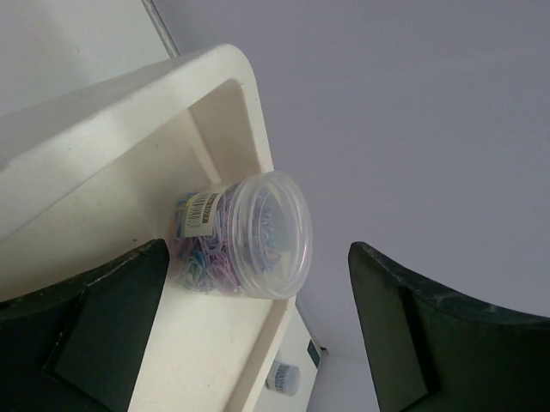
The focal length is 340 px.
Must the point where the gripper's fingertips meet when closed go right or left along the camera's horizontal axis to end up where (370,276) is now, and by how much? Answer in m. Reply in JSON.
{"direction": "right", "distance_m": 0.041}

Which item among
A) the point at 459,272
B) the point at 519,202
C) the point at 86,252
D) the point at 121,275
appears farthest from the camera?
the point at 459,272

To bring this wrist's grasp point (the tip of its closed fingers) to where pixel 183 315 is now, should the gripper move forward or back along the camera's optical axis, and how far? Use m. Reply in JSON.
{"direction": "forward", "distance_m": 0.024}

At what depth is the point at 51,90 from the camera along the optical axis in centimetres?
34.3

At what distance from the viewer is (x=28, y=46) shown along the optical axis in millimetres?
324

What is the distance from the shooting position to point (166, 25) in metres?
0.502

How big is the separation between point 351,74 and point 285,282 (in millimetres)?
375

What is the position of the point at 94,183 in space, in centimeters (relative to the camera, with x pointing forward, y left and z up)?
(13.1, 6.8, 1.0)

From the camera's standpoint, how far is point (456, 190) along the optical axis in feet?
1.656

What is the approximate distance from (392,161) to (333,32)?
20.8cm

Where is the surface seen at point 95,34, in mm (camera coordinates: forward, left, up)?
(385, 199, 202)

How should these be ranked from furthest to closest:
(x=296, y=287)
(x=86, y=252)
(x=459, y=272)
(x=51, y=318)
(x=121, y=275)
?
(x=459, y=272)
(x=296, y=287)
(x=86, y=252)
(x=121, y=275)
(x=51, y=318)

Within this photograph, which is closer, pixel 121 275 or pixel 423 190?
pixel 121 275

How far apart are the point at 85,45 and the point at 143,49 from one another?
0.282ft

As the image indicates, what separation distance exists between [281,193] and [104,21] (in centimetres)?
36.8

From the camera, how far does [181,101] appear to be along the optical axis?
0.123m

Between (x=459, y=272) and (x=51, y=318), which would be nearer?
(x=51, y=318)

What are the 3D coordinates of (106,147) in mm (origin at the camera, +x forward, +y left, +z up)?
(96, 46, 18)

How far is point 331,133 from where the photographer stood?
0.525m

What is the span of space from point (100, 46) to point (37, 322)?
41.4 centimetres

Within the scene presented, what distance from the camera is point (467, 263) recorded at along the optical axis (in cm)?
59.1

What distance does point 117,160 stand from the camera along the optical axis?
0.140m

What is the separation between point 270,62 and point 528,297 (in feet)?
1.952

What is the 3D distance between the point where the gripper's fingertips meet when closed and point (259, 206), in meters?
0.020

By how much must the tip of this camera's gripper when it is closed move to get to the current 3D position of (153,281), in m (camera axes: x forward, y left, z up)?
(-0.015, 0.041, -0.012)

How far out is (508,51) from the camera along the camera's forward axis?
369 millimetres

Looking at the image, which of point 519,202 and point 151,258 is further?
point 519,202
